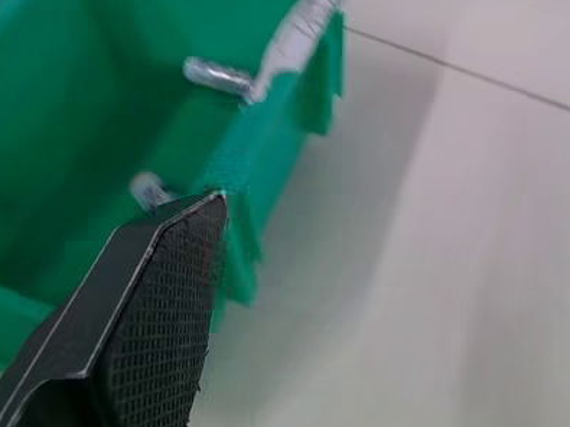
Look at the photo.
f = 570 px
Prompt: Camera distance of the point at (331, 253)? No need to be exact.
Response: 225 mm

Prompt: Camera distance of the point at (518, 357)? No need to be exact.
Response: 198 mm

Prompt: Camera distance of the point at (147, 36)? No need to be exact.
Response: 262 mm

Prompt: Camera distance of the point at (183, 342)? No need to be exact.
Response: 79 mm

